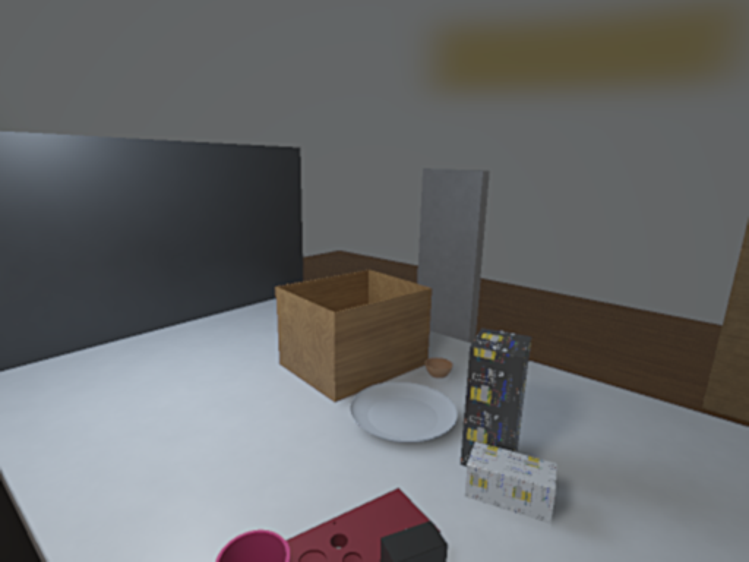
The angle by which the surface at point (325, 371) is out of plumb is 0°.
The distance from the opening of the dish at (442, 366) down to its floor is 0.9 inches.
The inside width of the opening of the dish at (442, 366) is 2.3 inches.
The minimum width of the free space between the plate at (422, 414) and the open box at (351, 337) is 0.8 inches.
